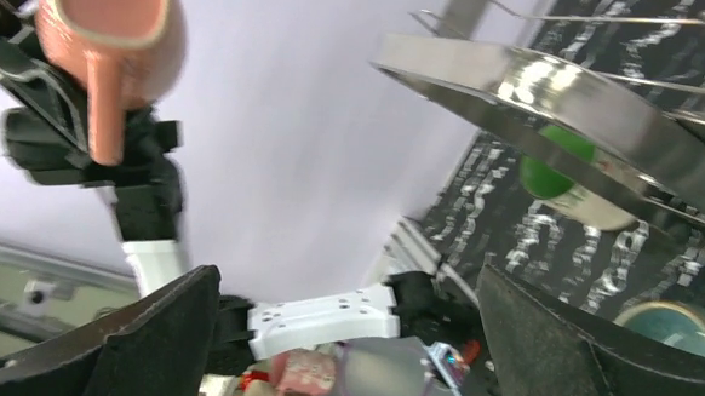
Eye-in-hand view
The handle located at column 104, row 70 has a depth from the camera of 24.3cm.
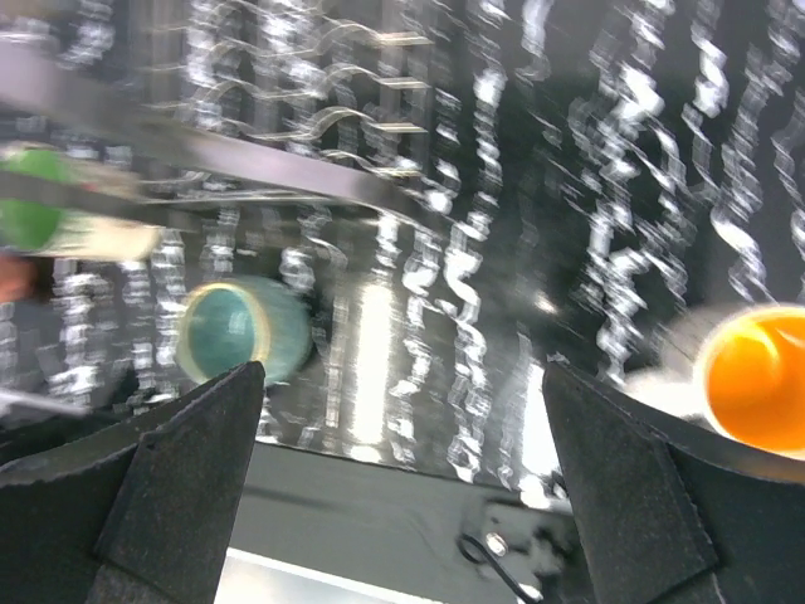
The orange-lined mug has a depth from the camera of 37.4cm.
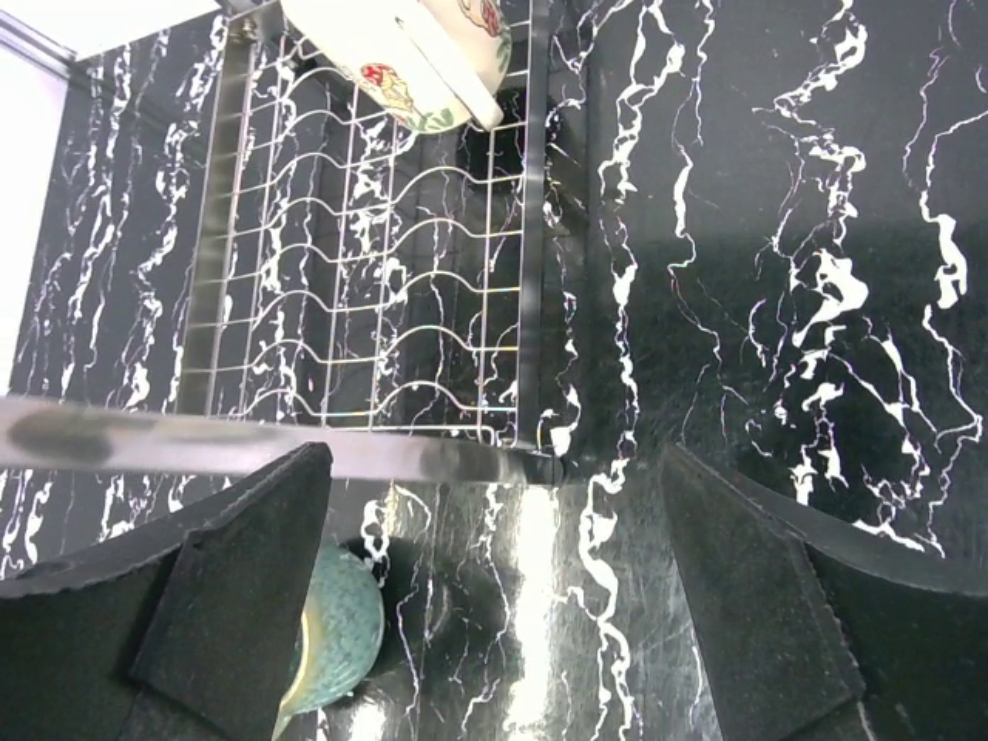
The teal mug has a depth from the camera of 37.2cm.
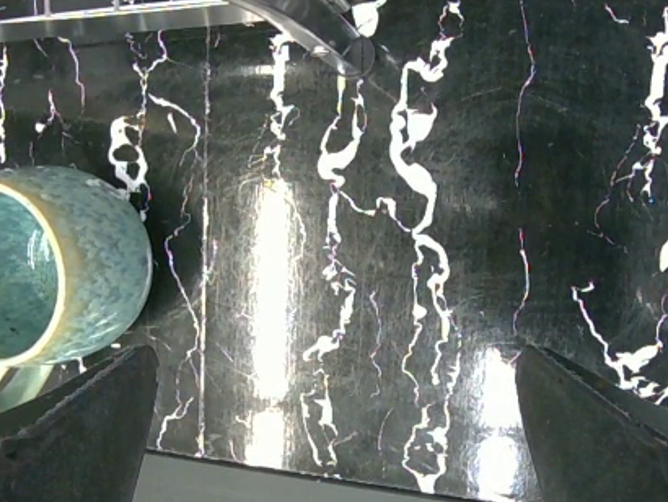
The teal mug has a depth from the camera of 38.2cm.
